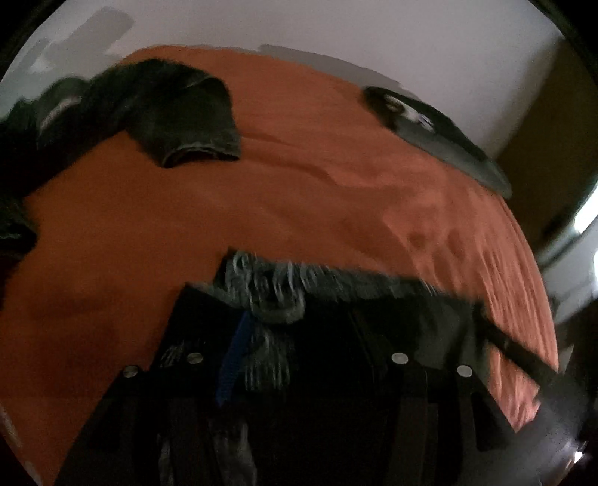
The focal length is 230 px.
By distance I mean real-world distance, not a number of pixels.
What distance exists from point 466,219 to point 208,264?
455mm

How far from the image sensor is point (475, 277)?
0.28 meters

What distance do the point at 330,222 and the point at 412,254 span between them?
0.11m

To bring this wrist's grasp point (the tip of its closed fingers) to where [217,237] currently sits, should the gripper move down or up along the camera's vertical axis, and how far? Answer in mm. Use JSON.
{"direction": "up", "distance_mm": 47}

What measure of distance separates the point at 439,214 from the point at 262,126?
1.071 ft

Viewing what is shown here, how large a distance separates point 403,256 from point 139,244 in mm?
268

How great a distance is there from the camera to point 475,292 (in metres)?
0.26

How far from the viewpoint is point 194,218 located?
7.61 inches

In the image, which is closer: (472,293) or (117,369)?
(117,369)

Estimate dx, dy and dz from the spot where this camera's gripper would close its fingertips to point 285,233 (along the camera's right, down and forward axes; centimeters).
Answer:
(-1.1, -5.2, 8.3)

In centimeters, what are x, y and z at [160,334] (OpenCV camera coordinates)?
(-9.3, 5.5, 13.0)

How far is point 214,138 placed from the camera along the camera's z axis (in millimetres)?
245

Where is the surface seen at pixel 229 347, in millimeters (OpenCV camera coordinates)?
(-28, 38, 85)

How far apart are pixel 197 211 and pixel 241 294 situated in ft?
0.34

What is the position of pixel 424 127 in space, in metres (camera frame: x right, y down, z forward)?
(0.323, -0.320, 0.465)

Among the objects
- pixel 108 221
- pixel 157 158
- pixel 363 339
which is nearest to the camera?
pixel 363 339

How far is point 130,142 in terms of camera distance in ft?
0.76

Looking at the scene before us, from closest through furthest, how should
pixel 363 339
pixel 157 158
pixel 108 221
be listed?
pixel 363 339, pixel 108 221, pixel 157 158

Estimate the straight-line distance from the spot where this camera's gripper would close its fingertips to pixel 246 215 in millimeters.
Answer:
118

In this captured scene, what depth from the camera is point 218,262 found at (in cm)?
17.5

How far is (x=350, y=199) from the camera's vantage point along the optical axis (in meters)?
0.28

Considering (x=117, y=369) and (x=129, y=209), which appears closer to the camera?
(x=117, y=369)

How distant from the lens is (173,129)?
0.23 metres

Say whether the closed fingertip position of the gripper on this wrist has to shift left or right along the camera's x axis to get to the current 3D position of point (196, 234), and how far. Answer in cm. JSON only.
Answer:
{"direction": "left", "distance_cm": 8.6}

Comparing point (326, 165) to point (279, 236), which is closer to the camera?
point (279, 236)

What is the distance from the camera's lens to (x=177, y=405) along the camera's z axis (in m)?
0.05

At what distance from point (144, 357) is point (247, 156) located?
244 mm
